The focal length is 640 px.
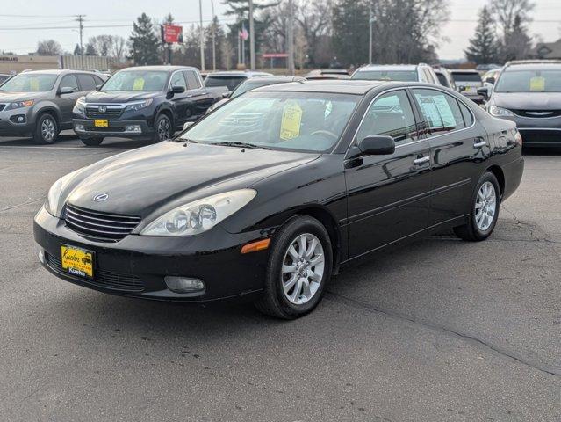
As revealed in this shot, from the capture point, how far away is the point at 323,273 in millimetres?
4332

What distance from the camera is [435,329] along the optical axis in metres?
4.06

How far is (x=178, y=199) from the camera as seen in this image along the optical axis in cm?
387

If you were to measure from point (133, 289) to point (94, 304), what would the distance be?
2.67ft

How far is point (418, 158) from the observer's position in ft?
16.9

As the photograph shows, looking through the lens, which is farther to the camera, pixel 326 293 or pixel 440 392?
pixel 326 293

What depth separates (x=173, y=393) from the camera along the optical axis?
127 inches

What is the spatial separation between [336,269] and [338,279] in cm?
58

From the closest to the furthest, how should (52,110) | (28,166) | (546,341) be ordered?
(546,341)
(28,166)
(52,110)

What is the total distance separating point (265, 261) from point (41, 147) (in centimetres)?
1180

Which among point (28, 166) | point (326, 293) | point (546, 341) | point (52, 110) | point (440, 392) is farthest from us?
point (52, 110)

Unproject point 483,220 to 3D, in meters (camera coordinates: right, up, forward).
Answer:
(1.94, -0.09, 6.16)

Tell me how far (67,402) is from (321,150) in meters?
2.39

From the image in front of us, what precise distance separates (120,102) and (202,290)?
10404mm

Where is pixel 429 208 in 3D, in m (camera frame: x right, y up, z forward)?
(1.24, 0.02, 5.34)

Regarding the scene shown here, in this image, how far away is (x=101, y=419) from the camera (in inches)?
117

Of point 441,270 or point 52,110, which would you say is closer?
point 441,270

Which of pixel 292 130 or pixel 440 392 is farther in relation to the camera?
pixel 292 130

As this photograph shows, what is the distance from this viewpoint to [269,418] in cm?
300

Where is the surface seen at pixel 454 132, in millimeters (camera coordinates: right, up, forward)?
(1538, 695, 5703)

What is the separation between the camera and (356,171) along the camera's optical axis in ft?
14.9

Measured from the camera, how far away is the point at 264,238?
3854 mm

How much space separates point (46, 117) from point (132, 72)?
7.45 feet
